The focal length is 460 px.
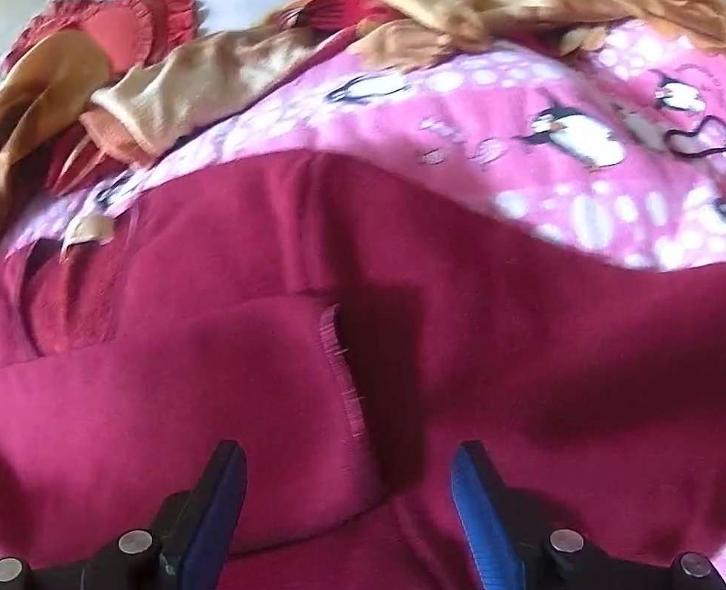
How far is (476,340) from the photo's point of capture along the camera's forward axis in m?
0.155

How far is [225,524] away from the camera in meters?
0.088

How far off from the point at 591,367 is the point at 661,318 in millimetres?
36

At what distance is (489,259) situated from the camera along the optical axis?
0.172 m

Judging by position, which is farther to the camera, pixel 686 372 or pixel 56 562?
pixel 56 562

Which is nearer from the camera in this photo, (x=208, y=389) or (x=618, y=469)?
(x=618, y=469)

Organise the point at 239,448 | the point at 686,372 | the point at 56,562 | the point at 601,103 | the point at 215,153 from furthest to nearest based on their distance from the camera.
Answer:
the point at 215,153, the point at 601,103, the point at 56,562, the point at 686,372, the point at 239,448

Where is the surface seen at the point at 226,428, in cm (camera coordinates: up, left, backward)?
(-5.1, 5.2, -16.5)

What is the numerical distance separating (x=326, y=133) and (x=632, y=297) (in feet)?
0.558

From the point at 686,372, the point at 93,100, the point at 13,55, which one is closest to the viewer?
the point at 686,372

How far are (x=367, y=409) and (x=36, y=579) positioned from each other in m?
0.112

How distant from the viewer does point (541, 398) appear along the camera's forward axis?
138 millimetres

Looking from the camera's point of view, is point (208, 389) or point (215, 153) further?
point (215, 153)

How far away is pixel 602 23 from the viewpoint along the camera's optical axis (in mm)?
321

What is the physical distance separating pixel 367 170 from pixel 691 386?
0.146 meters

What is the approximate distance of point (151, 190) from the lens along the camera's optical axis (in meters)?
0.230

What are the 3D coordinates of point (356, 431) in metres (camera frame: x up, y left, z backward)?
(-0.043, 0.002, -0.140)

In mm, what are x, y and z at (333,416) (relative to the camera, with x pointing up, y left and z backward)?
(-40, 10, -149)

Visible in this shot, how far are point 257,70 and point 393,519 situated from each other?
1.019 feet

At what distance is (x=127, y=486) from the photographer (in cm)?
16.9

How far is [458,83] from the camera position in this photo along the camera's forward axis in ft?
0.766

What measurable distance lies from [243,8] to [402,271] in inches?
23.32

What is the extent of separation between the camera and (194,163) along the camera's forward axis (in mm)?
265
